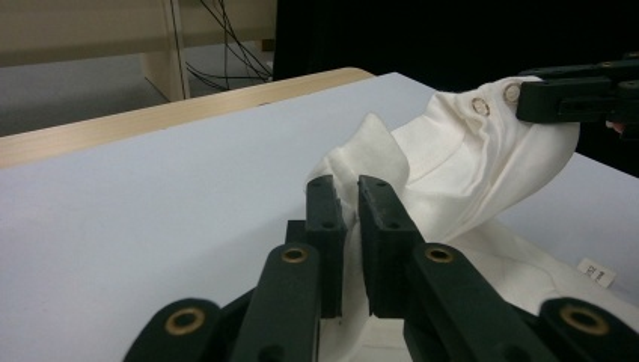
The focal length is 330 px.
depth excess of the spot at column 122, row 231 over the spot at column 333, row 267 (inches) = 6.2
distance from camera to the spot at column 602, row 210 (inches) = 12.6
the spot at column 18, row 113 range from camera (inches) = 59.9
